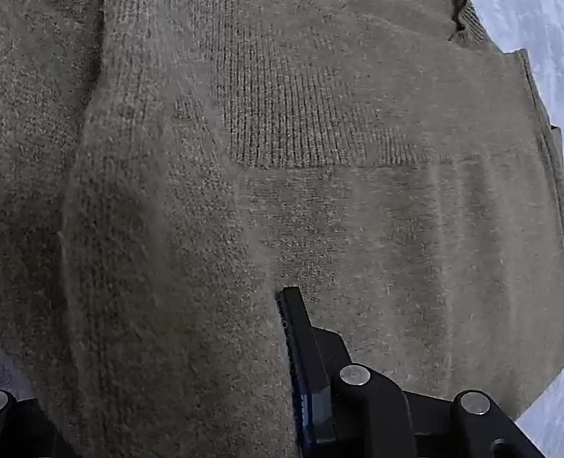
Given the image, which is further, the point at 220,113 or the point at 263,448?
the point at 220,113

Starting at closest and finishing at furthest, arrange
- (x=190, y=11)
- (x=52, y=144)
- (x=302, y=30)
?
1. (x=52, y=144)
2. (x=190, y=11)
3. (x=302, y=30)

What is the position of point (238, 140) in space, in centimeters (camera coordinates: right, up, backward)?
(-1.4, 3.0, -13.2)

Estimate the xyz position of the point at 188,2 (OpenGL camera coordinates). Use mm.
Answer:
(-33, 83, -126)

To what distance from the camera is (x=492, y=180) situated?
0.695ft

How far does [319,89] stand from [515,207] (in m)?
0.165

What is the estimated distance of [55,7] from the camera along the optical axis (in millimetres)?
100

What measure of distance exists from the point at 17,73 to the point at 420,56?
0.191m

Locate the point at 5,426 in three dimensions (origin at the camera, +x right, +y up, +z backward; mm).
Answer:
(-51, -40, -56)

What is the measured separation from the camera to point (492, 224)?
206 mm

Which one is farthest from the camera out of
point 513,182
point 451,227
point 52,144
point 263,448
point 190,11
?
point 513,182

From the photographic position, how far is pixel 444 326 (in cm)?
18.2

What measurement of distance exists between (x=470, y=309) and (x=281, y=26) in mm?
169

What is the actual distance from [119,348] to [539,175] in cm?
30.9

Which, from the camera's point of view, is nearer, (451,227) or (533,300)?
(451,227)

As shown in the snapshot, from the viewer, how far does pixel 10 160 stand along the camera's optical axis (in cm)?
8.9

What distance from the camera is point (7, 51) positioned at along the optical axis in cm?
8.9

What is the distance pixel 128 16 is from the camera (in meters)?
0.107

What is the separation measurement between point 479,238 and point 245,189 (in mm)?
140

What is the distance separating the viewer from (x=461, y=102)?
0.207 m

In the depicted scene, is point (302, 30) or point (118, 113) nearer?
point (118, 113)

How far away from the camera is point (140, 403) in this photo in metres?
0.066

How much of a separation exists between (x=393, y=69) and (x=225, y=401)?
0.547 ft
